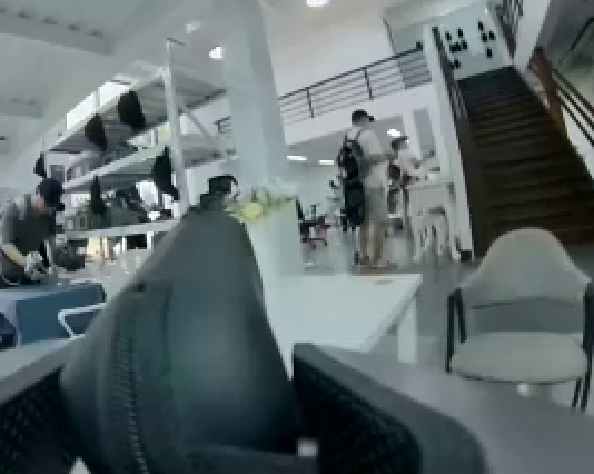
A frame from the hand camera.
Could you tell me how far apart point (176, 136) and point (7, 237) really are (m)? Digits only. -> 1.54
Tell me how far into the scene point (176, 136) sits, measured from the camera. In m, please. Digits only. -> 1.52
How far from the camera would you say point (165, 3) is (m)? Digits only. -> 2.03
Which is nearer to us in this shot, point (7, 237) or point (105, 45)? -> point (7, 237)
Estimate the true distance between point (403, 299) and point (216, 96). In m, please. Digits only. -> 1.83
Between point (7, 92) and point (216, 96), which is further from where the shot was taken? -> point (7, 92)
What's the spatial distance between point (7, 92) and point (165, 3) (m)? Digits only. -> 2.44
